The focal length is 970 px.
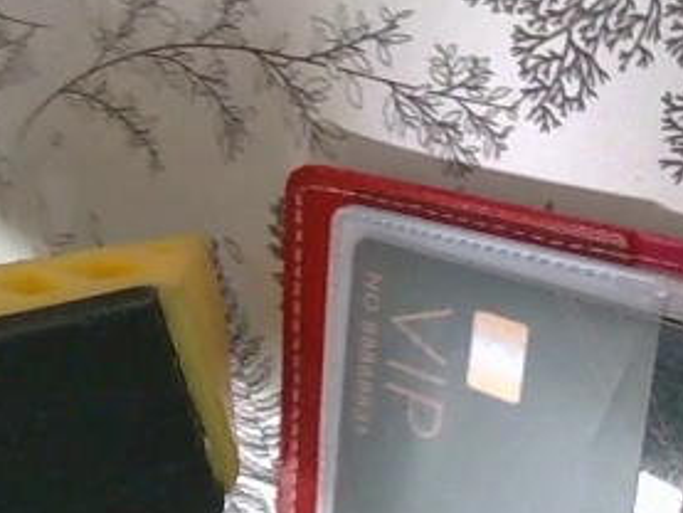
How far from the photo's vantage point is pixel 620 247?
0.393 ft

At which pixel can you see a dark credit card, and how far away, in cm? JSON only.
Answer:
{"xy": [486, 385], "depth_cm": 13.9}

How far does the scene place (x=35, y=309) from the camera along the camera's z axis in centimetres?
12.0

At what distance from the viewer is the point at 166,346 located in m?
0.129

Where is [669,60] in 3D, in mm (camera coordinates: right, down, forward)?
(40, -24, 112)

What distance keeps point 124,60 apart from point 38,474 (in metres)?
0.096

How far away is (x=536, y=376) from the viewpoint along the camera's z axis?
133 millimetres

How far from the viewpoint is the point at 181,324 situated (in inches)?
5.20

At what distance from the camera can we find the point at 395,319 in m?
0.150

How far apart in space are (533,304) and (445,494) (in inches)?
1.41

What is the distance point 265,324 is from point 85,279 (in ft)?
0.145

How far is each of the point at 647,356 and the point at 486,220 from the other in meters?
0.030

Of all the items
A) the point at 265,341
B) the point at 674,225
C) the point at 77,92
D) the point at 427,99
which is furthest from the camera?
the point at 77,92

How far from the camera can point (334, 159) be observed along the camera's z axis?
15.4 centimetres

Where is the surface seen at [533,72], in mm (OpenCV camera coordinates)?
(26, -25, 126)

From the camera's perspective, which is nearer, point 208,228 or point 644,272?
point 644,272

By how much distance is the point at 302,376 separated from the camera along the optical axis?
166 millimetres

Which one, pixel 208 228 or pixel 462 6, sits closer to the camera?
pixel 462 6
